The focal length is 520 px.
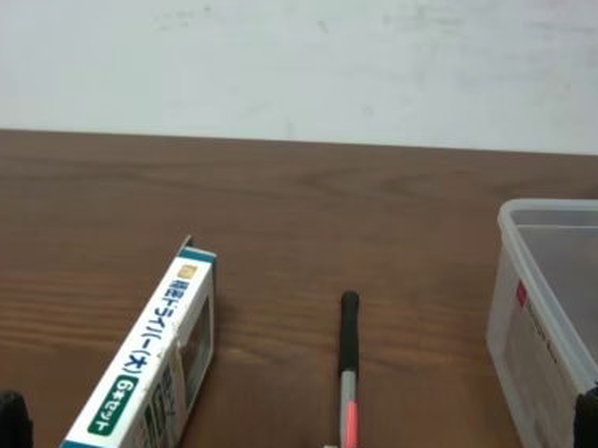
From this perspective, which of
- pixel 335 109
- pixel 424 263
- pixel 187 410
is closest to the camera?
pixel 187 410

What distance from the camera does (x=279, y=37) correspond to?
547 millimetres

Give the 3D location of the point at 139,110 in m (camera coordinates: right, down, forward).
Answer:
(-0.185, -0.132, 0.612)

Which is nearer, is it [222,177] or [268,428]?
[268,428]

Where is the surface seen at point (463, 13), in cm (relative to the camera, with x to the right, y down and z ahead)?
(16.4, -21.0, 51.3)

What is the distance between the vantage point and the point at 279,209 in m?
0.487

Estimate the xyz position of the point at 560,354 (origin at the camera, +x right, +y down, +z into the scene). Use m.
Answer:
(0.104, 0.052, 0.200)

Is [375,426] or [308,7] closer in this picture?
[375,426]

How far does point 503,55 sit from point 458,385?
371 mm

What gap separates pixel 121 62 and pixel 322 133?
0.236 meters

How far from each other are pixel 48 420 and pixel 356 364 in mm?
176

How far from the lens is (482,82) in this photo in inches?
21.64

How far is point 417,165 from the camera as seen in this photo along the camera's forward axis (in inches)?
22.38

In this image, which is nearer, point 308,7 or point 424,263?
point 424,263

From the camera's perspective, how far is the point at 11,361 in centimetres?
32.7

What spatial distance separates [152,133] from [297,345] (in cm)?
38.7

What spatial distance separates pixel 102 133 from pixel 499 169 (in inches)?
18.35

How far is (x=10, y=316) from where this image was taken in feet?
1.192

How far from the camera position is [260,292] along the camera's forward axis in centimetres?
38.4

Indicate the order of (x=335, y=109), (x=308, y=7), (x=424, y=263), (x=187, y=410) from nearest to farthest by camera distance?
(x=187, y=410) → (x=424, y=263) → (x=308, y=7) → (x=335, y=109)

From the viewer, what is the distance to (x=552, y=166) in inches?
22.21

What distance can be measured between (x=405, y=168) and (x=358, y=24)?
15.7 centimetres

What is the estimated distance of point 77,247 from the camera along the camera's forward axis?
0.434 m
